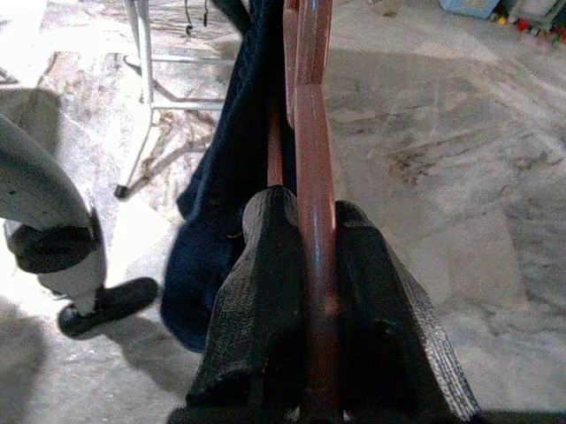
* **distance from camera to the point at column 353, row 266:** 6.3 centimeters.
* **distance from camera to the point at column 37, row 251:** 40.7 centimeters.
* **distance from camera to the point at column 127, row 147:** 98.7 centimeters.
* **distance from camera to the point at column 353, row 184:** 103.5 centimeters.
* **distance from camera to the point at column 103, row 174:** 92.1 centimeters.
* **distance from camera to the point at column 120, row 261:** 79.2 centimeters.
